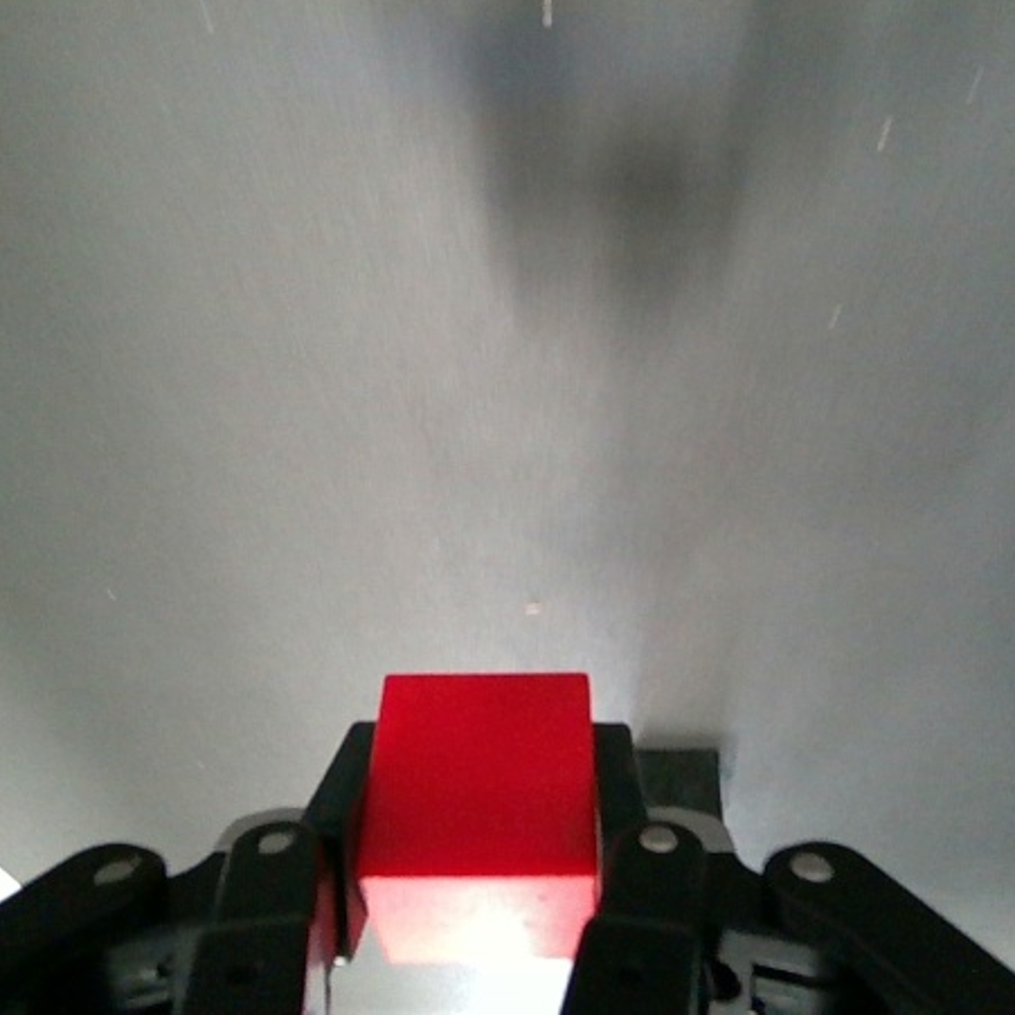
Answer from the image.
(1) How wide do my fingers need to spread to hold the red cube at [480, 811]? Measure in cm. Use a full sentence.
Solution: The true width of the red cube at [480, 811] is 3.3 centimeters.
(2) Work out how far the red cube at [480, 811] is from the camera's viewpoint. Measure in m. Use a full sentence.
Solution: Along the camera's viewing axis, the red cube at [480, 811] is 0.123 meters out.
